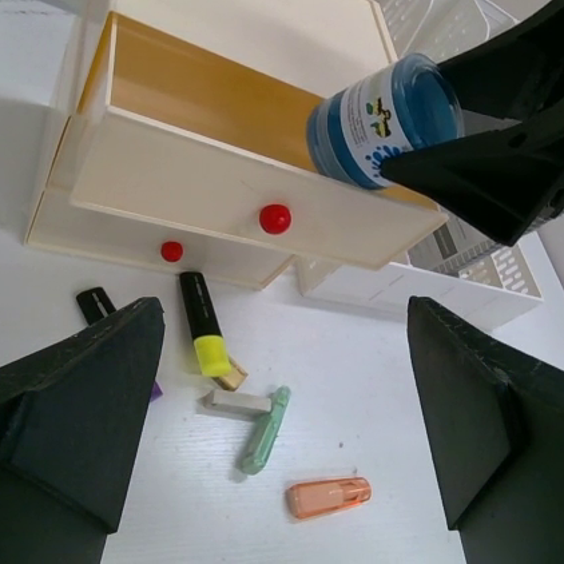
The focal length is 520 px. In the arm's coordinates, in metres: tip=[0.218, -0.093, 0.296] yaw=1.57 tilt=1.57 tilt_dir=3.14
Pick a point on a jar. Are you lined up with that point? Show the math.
Jar: at (385, 120)
Going straight down, the gripper lands at: (57, 512)
Gap right in the image ≈ 0.064 m
Gap up in the image ≈ 0.140 m
Image right, in the arm's axes = (cos(yaw), sin(yaw)) = (cos(1.57), sin(1.57)) = (0.001, 1.000)
Image up, in the arm's axes = (-sin(yaw), cos(yaw)) = (-1.000, 0.001)
Move = gap right × image right + gap up × image up = 0.064 × (0.001, 1.000) + 0.140 × (-1.000, 0.001) = (-0.140, 0.064) m
New position = tip + move = (0.218, -0.093) + (-0.140, 0.064) = (0.078, -0.029) m
Distance to move = √((-0.140)² + 0.064²) = 0.154 m
Lined up (within 0.02 m)? 0.154 ≥ 0.02, so no
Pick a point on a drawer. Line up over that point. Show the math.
Drawer: at (206, 90)
Going straight down, the gripper lands at: (57, 512)
Gap right in the image ≈ -0.012 m (measured in the arm's xy plane; from this camera angle, the point appears right of the landing spot)
Gap up in the image ≈ 0.194 m
Image right, in the arm's axes = (cos(yaw), sin(yaw)) = (cos(1.57), sin(1.57)) = (0.001, 1.000)
Image up, in the arm's axes = (-sin(yaw), cos(yaw)) = (-1.000, 0.001)
Move = gap right × image right + gap up × image up = -0.012 × (0.001, 1.000) + 0.194 × (-1.000, 0.001) = (-0.194, -0.012) m
New position = tip + move = (0.218, -0.093) + (-0.194, -0.012) = (0.024, -0.105) m
Distance to move = √((-0.194)² + (-0.012)²) = 0.194 m
Already lined up (within 0.02 m)? 0.194 ≥ 0.02, so no
